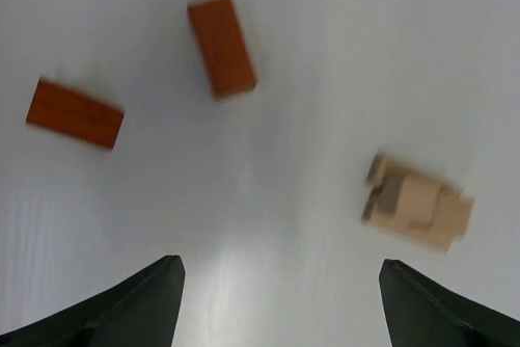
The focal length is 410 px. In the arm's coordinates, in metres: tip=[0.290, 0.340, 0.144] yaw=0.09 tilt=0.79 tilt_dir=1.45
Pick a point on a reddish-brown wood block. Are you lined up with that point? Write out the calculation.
Reddish-brown wood block: at (214, 22)
Spot straight below the gripper: (236, 224)
Error right in the picture ≈ -0.015 m
Error up in the picture ≈ 0.135 m
Picture right, in the arm's axes = (cos(yaw), sin(yaw)) = (cos(0.09), sin(0.09)) = (0.996, 0.090)
Picture up, in the arm's axes = (-sin(yaw), cos(yaw)) = (-0.090, 0.996)
Move = error right · picture right + error up · picture up = -0.015 · (0.996, 0.090) + 0.135 · (-0.090, 0.996) = (-0.027, 0.133) m
Goal = tip + move = (0.290, 0.340) + (-0.027, 0.133) = (0.263, 0.473) m
Length of the move = √((-0.027)² + 0.133²) = 0.136 m
Lined up (within 0.02 m)? 0.136 ≥ 0.02, so no
